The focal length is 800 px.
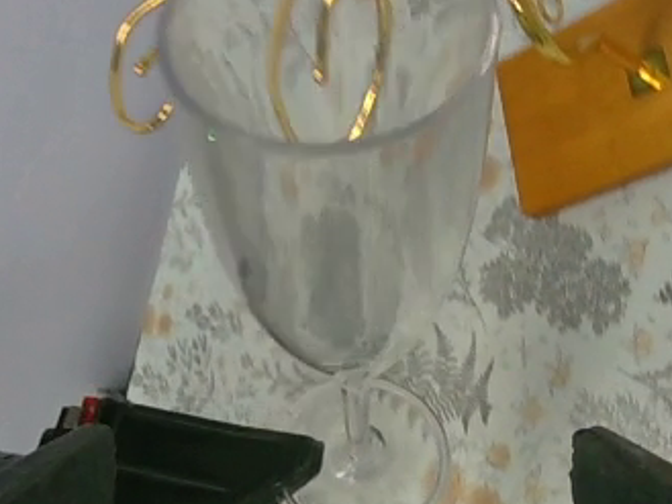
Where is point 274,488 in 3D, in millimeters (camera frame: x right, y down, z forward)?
(-23, 88, 292)

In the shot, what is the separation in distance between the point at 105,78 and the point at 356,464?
522 mm

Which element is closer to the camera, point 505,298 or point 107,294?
point 505,298

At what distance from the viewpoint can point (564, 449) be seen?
1.767 feet

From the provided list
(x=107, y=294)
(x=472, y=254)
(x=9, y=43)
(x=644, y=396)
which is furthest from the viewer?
(x=107, y=294)

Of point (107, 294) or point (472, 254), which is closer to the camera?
point (472, 254)

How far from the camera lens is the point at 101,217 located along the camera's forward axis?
0.947 m

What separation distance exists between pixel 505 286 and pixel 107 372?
596 mm

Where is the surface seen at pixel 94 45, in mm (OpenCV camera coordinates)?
(-262, -223, 897)

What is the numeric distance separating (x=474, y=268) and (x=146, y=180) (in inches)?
19.62

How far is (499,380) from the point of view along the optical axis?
1.916 ft

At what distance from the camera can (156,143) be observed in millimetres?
970

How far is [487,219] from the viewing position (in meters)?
0.615

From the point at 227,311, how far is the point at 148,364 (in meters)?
0.158

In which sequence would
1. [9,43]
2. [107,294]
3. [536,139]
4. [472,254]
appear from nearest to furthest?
[536,139] → [472,254] → [9,43] → [107,294]

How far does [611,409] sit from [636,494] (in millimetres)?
437

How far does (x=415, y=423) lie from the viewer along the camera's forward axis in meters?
0.633

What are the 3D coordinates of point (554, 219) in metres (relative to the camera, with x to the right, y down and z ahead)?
(0.155, -0.023, 0.572)

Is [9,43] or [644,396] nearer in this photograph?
[644,396]

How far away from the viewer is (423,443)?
625mm

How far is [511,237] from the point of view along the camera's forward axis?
0.596m

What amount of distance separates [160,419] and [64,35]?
673mm

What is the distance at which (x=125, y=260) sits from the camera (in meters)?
0.980
